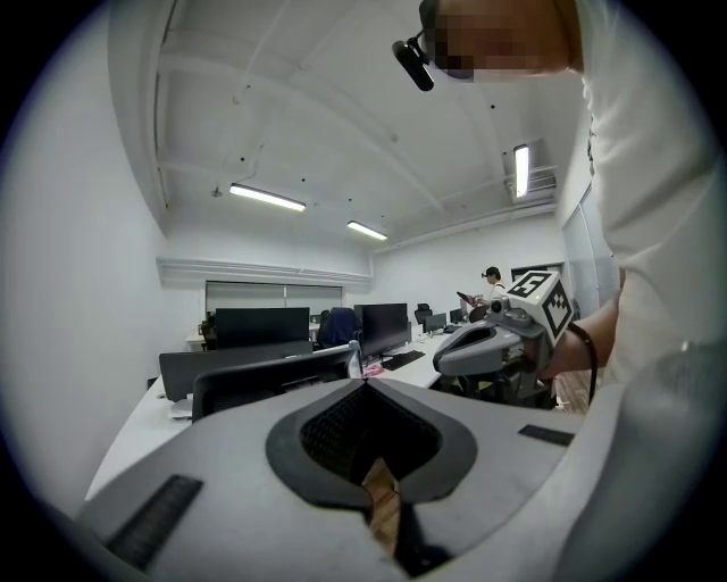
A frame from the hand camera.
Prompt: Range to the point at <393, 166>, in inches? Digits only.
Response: 99.7

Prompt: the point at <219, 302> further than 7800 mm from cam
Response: nope

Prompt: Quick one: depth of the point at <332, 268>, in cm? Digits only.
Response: 496.4

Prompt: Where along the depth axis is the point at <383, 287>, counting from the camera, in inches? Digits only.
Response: 220.6

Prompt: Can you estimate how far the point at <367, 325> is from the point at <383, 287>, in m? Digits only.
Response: 4.399

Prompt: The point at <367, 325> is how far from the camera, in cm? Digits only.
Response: 126.2

